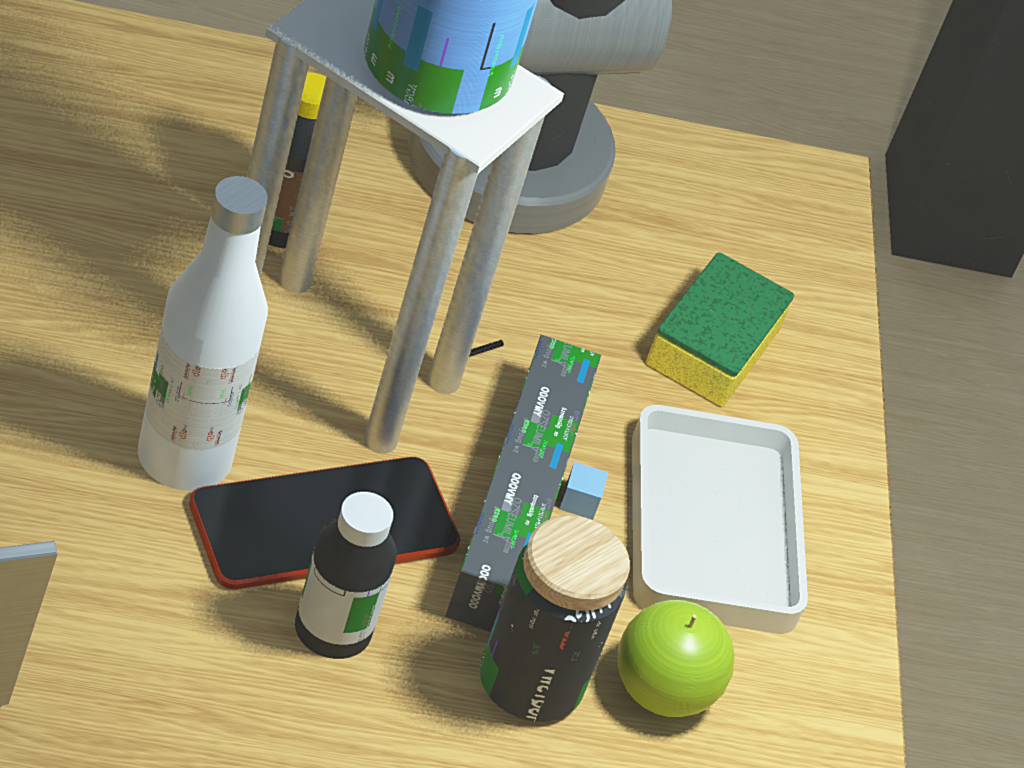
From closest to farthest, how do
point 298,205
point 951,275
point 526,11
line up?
point 526,11
point 298,205
point 951,275

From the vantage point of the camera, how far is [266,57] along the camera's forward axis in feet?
6.824

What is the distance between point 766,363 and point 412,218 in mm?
263

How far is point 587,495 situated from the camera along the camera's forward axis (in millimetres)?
1844

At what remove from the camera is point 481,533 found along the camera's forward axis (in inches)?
69.66

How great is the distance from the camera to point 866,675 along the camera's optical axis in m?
1.825

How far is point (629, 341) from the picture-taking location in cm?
197.2

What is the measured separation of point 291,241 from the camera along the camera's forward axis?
1.904 meters

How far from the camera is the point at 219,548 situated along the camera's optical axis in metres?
1.767

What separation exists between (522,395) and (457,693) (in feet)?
0.694

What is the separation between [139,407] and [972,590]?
54.68 inches

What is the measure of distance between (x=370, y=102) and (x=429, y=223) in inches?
3.18

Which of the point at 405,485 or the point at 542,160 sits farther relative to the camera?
the point at 542,160

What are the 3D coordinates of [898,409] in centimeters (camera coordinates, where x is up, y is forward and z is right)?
(-2.8, 316.4, 42.0)

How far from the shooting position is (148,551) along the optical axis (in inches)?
69.46

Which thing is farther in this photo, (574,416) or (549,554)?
(574,416)

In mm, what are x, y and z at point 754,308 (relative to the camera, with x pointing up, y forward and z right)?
(51, 1966, 164)
